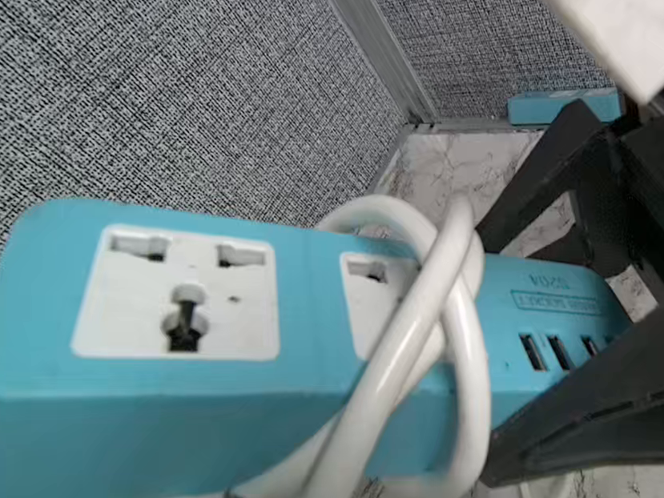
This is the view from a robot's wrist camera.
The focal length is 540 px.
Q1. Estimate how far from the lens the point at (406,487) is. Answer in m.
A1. 0.141 metres.

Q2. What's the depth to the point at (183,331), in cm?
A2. Roughly 11.6 centimetres from the viewpoint.

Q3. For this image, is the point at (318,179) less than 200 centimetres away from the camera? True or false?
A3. true

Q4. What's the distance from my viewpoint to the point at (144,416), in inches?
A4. It's about 4.3 inches away.

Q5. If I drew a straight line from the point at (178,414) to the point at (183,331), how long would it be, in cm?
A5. Straight line: 1.4 centimetres.

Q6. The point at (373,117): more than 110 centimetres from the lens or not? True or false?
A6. false

